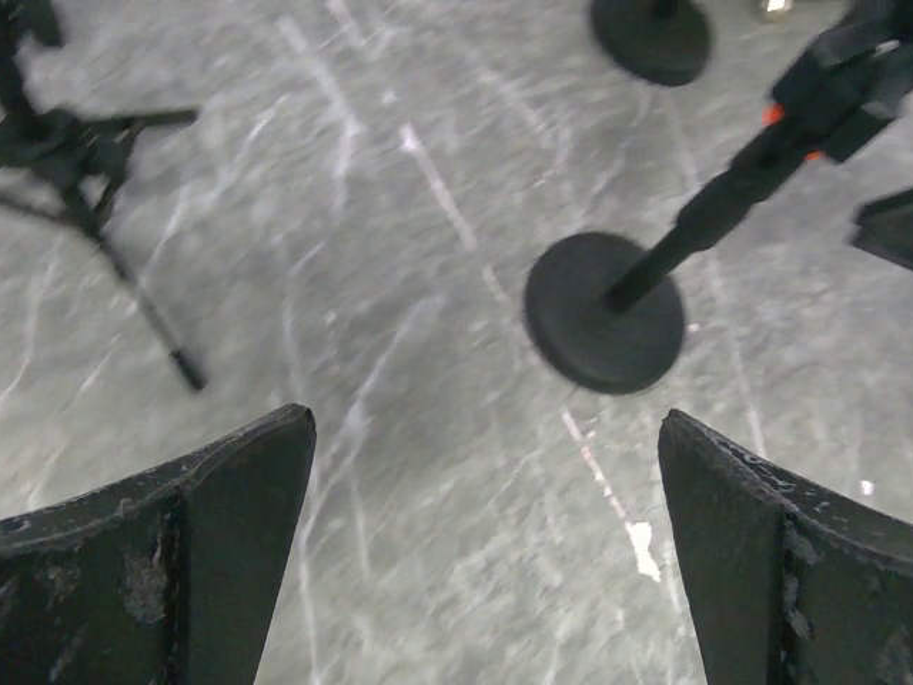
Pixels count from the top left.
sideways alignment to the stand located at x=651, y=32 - 12 cm to the right
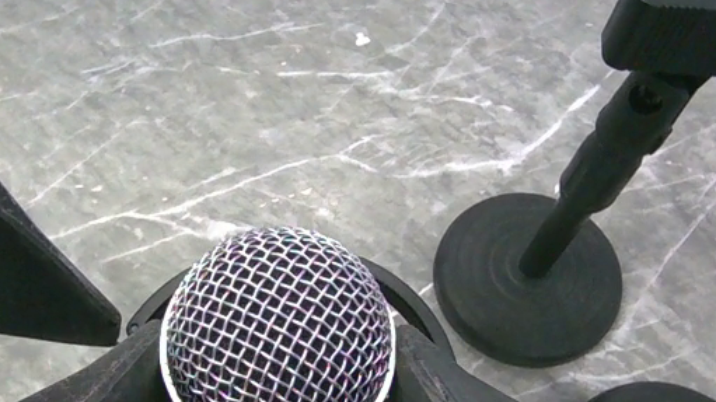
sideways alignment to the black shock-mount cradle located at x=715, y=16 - 12 cm to the right
